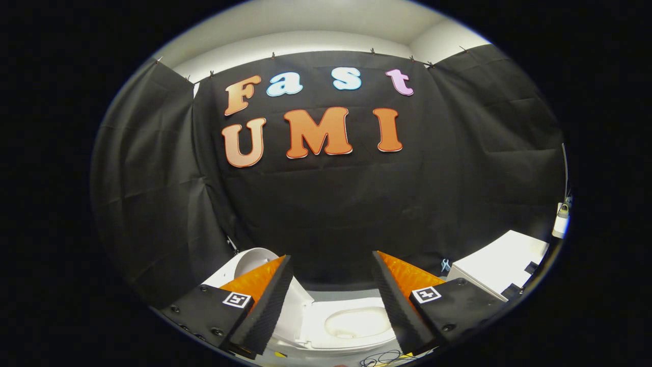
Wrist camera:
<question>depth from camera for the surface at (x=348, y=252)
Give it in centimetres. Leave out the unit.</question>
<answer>108.3</answer>
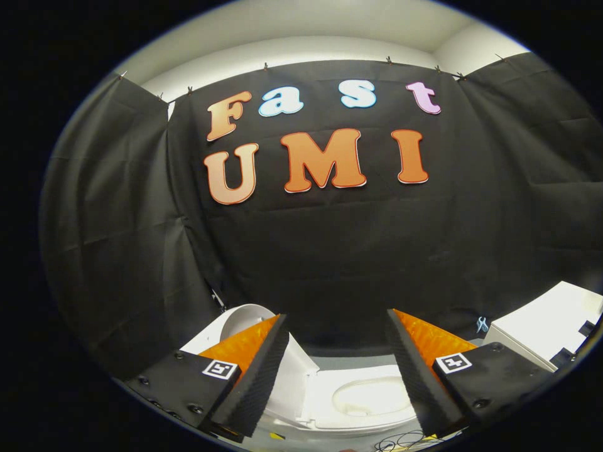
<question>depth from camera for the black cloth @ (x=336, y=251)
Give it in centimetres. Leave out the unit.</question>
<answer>97.9</answer>
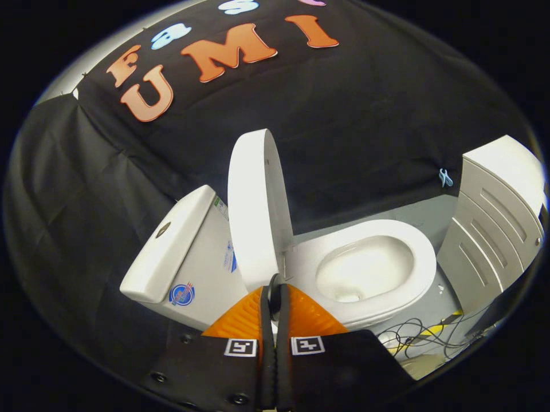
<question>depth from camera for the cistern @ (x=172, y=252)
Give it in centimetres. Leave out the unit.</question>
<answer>28.8</answer>
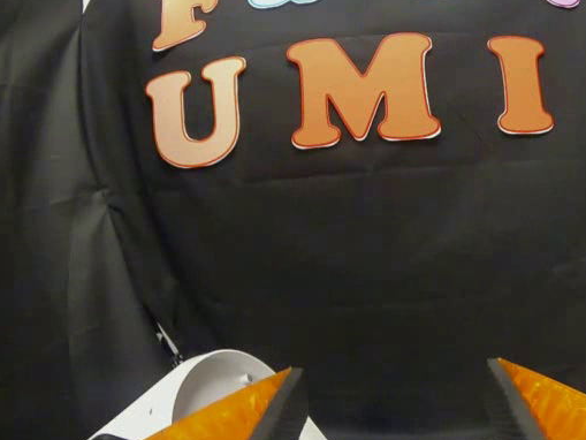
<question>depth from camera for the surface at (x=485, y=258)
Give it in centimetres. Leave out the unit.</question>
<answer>90.6</answer>
